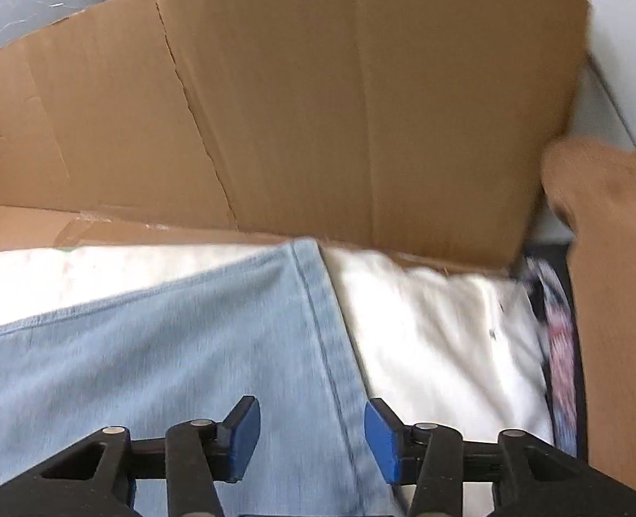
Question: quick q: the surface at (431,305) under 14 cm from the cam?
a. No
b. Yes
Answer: a

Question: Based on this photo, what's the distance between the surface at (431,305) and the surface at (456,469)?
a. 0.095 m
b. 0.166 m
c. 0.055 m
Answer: b

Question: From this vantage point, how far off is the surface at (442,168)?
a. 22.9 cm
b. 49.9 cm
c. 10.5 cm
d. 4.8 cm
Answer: a

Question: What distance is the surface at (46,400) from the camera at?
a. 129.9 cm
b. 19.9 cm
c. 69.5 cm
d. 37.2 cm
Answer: b

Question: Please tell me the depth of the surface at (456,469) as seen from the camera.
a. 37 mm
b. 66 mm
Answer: b

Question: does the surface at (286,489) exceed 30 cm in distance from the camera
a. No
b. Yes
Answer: a

